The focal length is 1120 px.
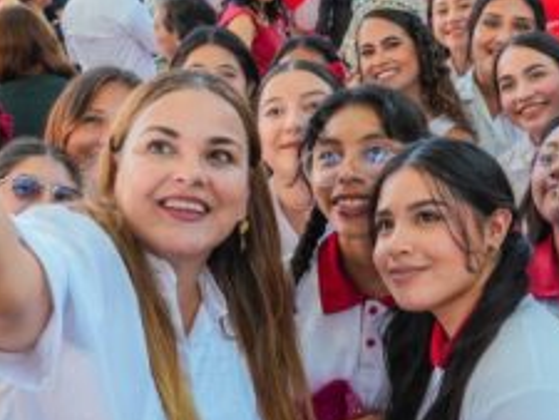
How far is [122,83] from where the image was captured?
2752 mm

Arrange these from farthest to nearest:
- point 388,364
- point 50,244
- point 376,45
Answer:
point 376,45, point 388,364, point 50,244

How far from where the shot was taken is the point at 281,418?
161cm

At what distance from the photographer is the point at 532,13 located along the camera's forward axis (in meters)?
3.42

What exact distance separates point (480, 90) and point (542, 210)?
1.41 meters

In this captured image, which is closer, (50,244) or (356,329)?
(50,244)

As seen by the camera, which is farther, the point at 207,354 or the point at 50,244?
the point at 207,354

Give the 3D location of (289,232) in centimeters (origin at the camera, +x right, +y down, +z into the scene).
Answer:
(2, 5, 249)

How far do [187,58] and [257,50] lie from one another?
4.57 ft

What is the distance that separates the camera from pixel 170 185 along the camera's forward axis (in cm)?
143

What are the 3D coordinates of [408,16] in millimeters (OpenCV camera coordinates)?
(369, -555, 3178)

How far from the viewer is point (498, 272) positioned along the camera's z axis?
1598mm

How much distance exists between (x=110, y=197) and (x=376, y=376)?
591 mm

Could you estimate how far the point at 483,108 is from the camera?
3.44m

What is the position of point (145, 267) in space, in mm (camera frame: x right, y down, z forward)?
(-161, 68, 1404)

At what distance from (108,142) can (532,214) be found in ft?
3.14

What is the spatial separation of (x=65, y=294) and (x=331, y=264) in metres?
0.82

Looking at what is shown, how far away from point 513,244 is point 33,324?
79cm

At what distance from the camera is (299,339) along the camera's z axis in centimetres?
182

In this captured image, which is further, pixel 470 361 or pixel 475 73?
pixel 475 73

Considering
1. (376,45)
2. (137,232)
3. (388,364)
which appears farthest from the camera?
(376,45)

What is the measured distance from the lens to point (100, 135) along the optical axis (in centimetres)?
273

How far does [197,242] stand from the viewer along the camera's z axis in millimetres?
1440
